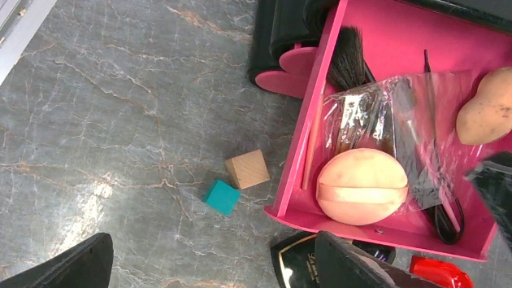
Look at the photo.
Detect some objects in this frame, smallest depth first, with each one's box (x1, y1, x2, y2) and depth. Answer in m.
- black makeup brush: [328, 26, 375, 91]; 0.219 m
- beige makeup sponge: [316, 148, 408, 225]; 0.228 m
- clear plastic bag: [320, 72, 490, 213]; 0.246 m
- black makeup brush: [423, 50, 465, 244]; 0.271 m
- wooden cube: [225, 150, 270, 190]; 0.322 m
- teal cube: [203, 180, 241, 216]; 0.322 m

